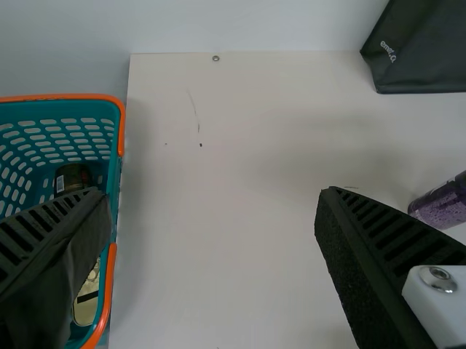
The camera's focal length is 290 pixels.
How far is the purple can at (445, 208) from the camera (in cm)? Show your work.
Physical span ≈ 5.6 cm
Endpoints: (434, 189), (455, 224)
Span in pixels = √((455 - 434)² + (224 - 189)²) = 41 px
Distance from the camera = focal length × physical span / span in pixels = 290 × 5.6 / 41 = 39.6 cm
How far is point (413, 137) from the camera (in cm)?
52.2
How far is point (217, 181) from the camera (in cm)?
45.2
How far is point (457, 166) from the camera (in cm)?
49.8
